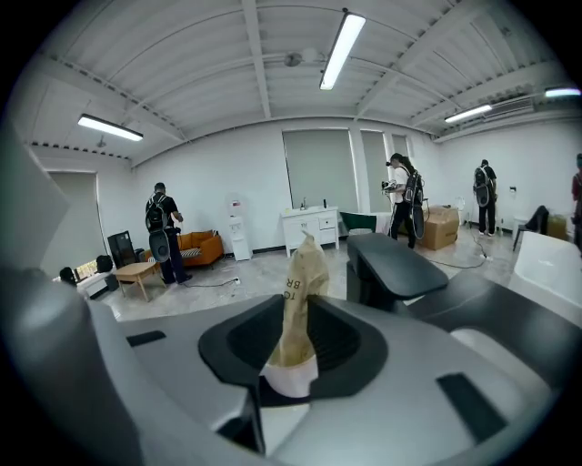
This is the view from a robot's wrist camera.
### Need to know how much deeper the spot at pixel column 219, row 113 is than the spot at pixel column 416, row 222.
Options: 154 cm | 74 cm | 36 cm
36 cm

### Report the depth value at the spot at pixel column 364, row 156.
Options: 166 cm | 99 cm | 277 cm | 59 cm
277 cm

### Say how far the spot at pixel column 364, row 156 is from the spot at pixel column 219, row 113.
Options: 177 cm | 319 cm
319 cm

